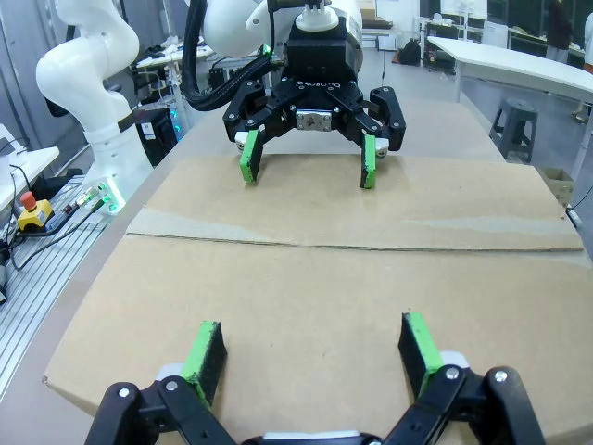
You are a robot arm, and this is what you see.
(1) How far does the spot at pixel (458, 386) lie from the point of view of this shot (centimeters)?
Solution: Close to 8.1 centimeters.
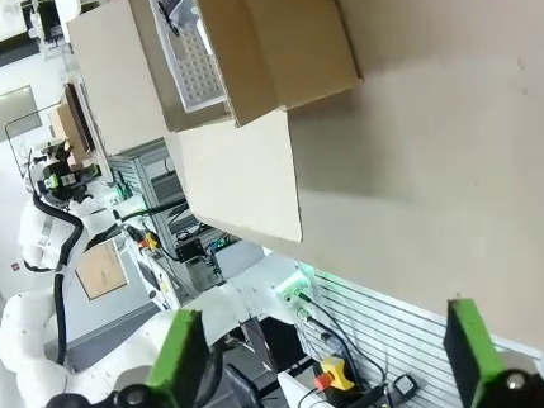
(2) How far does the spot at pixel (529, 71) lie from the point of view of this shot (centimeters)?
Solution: Close to 29.3 centimeters.
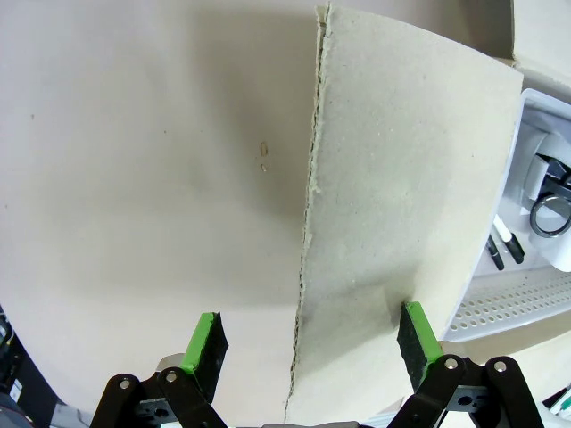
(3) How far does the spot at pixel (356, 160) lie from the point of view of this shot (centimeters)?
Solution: Close to 9.6 centimeters.
